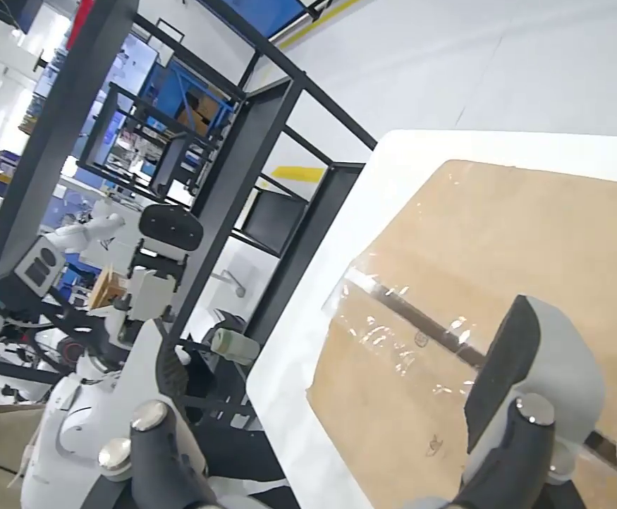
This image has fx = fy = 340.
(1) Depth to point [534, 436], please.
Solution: Approx. 6.0 cm.
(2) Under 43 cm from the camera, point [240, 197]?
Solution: No.
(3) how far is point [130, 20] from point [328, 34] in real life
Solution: Approx. 259.6 cm.
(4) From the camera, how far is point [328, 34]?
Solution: Approx. 296.9 cm.
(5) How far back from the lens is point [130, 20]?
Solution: Approx. 79.4 cm.
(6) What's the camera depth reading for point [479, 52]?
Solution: Approx. 147.0 cm.
